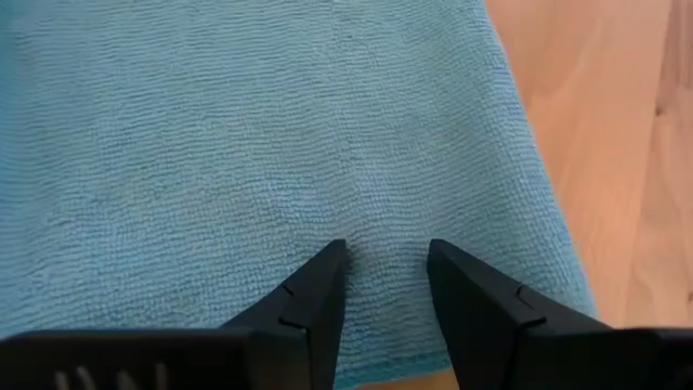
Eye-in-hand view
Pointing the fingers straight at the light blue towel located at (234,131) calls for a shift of 50 mm left and 36 mm up.
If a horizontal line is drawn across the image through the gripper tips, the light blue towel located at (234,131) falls above it.
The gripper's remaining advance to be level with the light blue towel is 24 mm.
